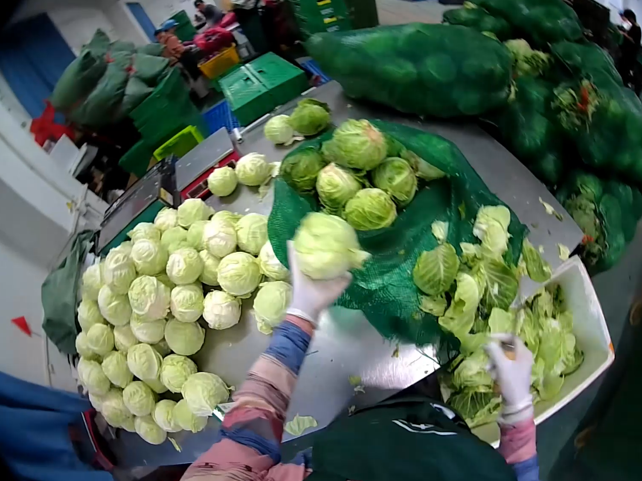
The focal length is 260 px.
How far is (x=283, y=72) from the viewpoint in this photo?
123.5 centimetres

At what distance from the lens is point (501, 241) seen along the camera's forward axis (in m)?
0.56

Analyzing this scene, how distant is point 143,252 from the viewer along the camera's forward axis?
63.2cm

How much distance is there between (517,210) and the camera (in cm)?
63.9

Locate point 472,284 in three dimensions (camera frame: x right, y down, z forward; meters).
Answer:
(0.357, 0.104, 0.541)

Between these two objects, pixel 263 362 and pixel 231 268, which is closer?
pixel 263 362

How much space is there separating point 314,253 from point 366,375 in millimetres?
368

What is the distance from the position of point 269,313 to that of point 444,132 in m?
0.89

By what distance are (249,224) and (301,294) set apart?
0.36 m

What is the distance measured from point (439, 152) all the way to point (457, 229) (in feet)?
0.73

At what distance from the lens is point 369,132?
62.4 cm

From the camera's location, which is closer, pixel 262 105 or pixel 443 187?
pixel 443 187

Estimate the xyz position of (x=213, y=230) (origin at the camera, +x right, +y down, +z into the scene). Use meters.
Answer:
(-0.311, -0.030, 0.709)

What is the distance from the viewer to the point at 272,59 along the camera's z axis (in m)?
1.36

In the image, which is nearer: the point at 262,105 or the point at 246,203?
the point at 246,203

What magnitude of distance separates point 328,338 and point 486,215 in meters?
0.55

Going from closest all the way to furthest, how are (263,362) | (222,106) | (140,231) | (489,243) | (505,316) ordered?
(263,362)
(505,316)
(489,243)
(140,231)
(222,106)

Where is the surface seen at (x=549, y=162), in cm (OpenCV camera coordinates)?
(87.5, -30.9, 68.9)

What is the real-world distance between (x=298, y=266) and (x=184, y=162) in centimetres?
94.9

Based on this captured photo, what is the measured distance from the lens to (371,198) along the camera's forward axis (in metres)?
0.64

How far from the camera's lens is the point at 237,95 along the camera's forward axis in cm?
125.7

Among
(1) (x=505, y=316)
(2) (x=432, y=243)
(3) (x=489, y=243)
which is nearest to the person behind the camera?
(1) (x=505, y=316)

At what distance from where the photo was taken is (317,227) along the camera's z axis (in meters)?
0.44
